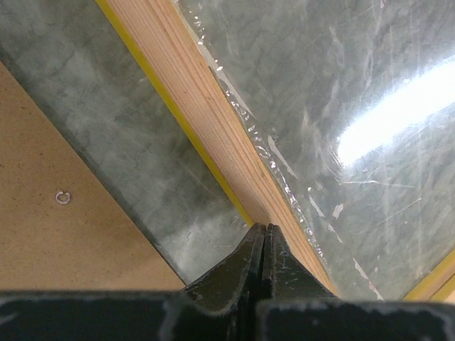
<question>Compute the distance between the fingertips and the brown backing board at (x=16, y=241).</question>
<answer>3.5 inches</answer>
